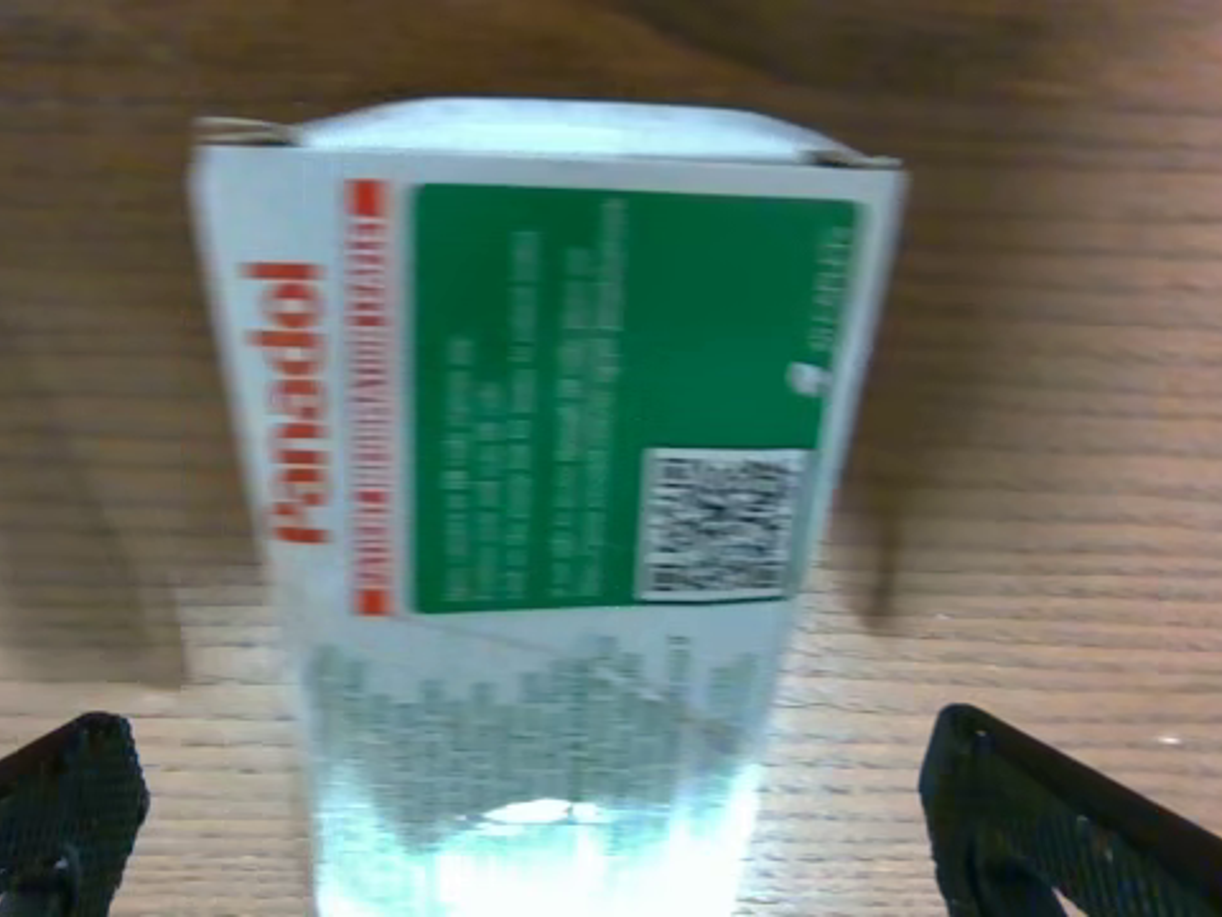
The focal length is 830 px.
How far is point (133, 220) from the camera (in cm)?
9.1
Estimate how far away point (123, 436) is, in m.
0.10
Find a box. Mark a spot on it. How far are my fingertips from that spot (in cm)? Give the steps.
Where the fingertips would meet: at (504, 753), depth ≈ 9.5 cm
Box: at (548, 291), depth ≈ 6.5 cm
Ahead = object depth − fingertip depth = 6.5 − 9.5 = -3.0 cm
Right of the fingertips ≈ 0.4 cm
Down from the fingertips ≈ -4.7 cm
Total distance = √(ahead² + right² + down²) = √((-3.0)² + 0.4² + (-4.7)²) = 5.6 cm
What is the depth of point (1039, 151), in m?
0.09
